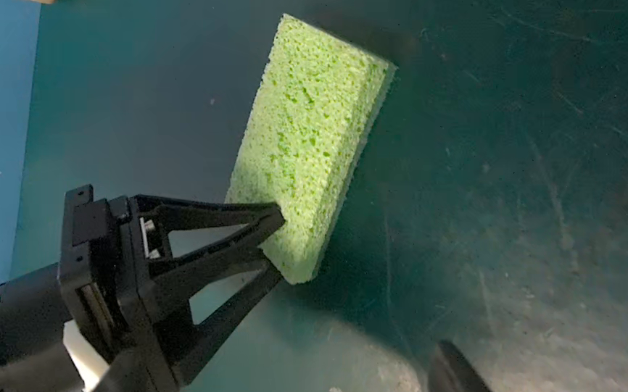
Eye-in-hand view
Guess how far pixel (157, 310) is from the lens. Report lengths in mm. The camera is 218 mm from pixel (157, 310).
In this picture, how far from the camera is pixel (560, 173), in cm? Looks like 18.7 cm.
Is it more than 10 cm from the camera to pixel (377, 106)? yes
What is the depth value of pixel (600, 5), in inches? The depth is 6.8 in.
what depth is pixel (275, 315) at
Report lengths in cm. The depth is 29.8 cm.
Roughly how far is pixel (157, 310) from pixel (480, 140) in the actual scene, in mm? I get 152 mm.
